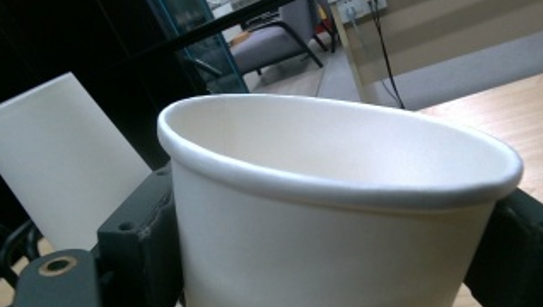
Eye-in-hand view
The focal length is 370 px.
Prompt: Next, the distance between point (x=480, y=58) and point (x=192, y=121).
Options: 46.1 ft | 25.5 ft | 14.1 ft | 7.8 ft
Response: 7.8 ft

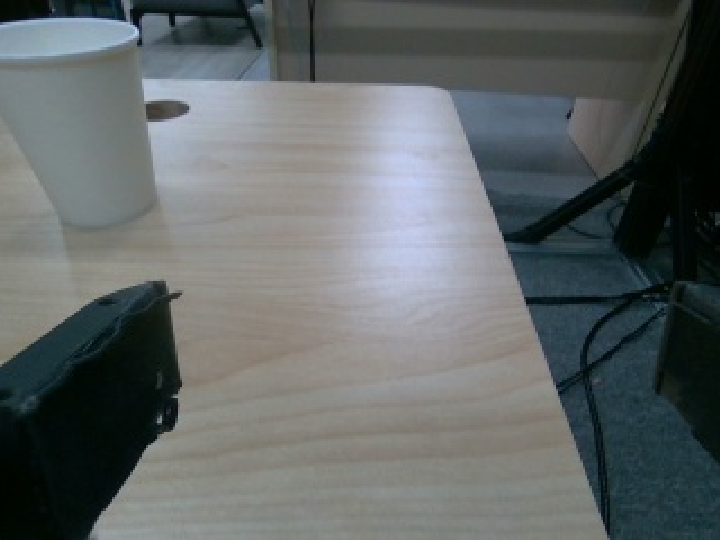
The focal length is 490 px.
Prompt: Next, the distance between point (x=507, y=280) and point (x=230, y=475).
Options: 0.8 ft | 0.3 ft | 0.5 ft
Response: 0.5 ft

